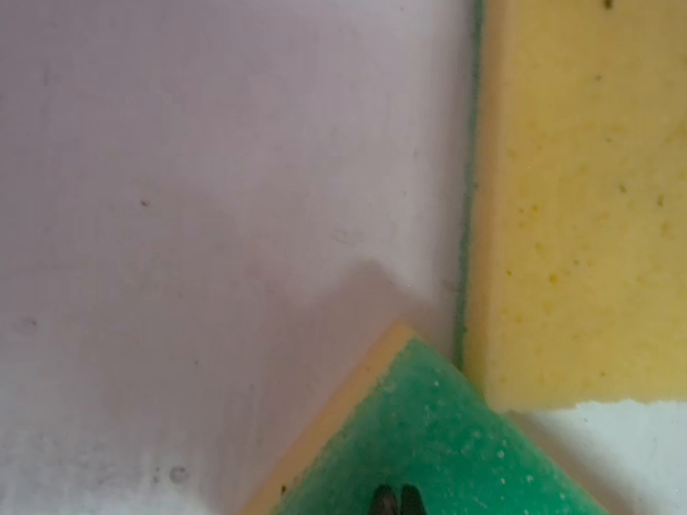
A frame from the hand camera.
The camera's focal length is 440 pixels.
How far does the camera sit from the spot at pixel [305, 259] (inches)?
4.2
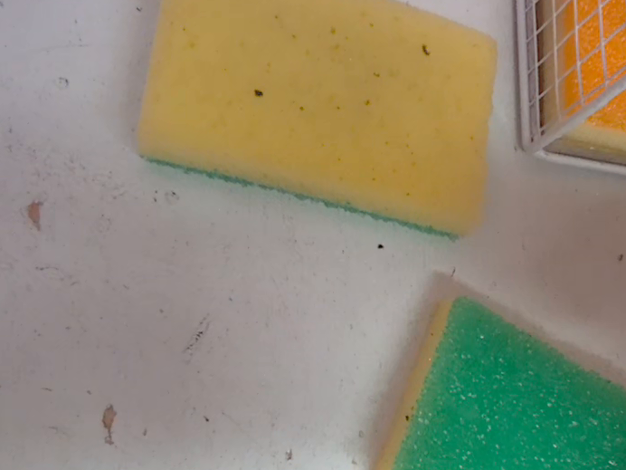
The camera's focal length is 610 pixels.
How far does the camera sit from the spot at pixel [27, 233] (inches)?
8.0
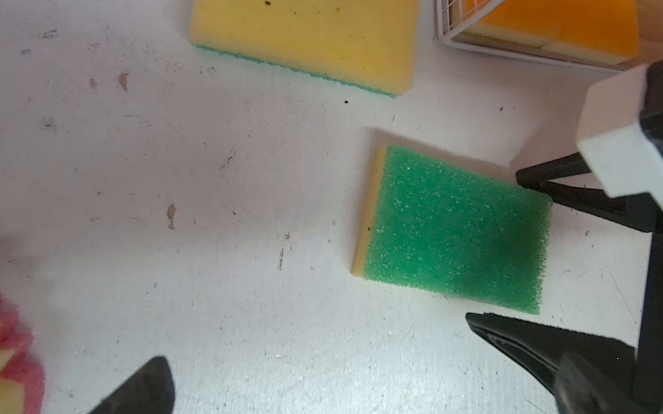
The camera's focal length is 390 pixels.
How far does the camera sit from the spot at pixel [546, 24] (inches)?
8.7
